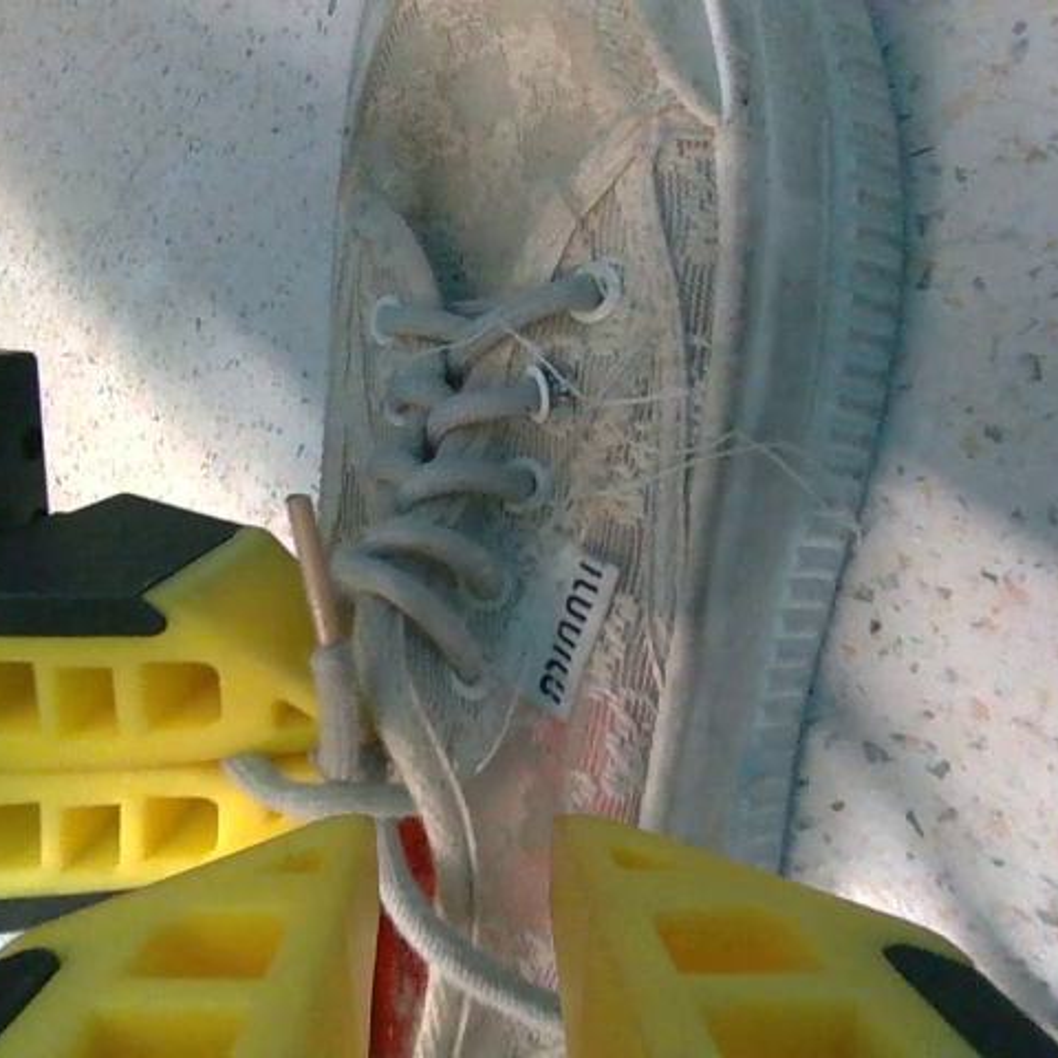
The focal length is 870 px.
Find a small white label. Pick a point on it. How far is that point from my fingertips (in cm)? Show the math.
Where the fingertips would meet: at (463, 858), depth ≈ 9.3 cm
Small white label: at (567, 600), depth ≈ 12.7 cm
Forward = object depth - fingertip depth = 12.7 - 9.3 = 3.4 cm
Right of the fingertips ≈ 1.6 cm
Down from the fingertips ≈ -2.5 cm
Straight-line distance = √(forward² + right² + down²) = √(3.4² + 1.6² + (-2.5)²) = 4.5 cm
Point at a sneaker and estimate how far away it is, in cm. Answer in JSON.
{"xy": [620, 254], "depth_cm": 12.4}
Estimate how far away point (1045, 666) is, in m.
0.127
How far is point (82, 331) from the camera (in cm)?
35.3
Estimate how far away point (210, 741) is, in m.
0.118
